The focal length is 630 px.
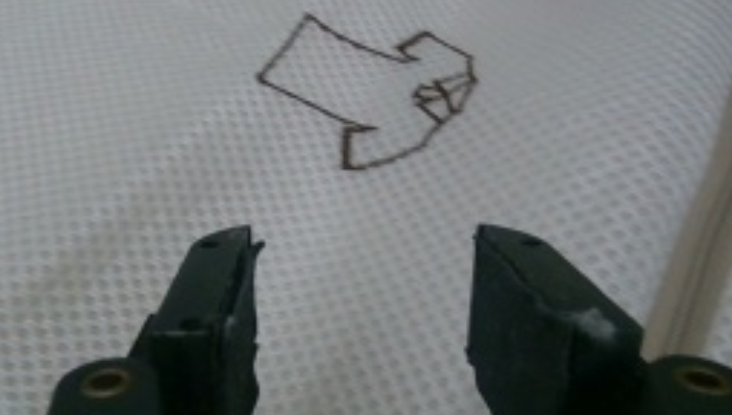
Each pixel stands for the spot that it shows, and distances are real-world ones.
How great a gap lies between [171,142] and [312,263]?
5.7 cm

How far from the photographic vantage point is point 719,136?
20.3 centimetres

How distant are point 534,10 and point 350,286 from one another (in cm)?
13.4

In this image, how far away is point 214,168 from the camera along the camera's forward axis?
180mm

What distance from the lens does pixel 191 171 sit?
7.02 inches

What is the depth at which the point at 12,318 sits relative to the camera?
0.149 metres

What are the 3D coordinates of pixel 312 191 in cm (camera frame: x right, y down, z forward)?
(-1.6, -0.4, 18.1)

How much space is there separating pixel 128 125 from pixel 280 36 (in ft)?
0.200

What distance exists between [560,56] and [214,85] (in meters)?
0.118

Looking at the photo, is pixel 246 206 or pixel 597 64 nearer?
pixel 246 206

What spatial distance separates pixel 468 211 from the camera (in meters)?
0.183

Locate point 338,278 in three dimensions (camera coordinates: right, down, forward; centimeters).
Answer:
(-0.8, 1.9, 16.6)

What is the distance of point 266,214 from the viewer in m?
0.175

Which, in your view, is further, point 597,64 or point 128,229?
point 597,64

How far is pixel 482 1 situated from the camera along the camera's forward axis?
237 millimetres

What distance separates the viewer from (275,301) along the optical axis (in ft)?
0.526

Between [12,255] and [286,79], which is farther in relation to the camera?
[286,79]

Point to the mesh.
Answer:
(364, 298)
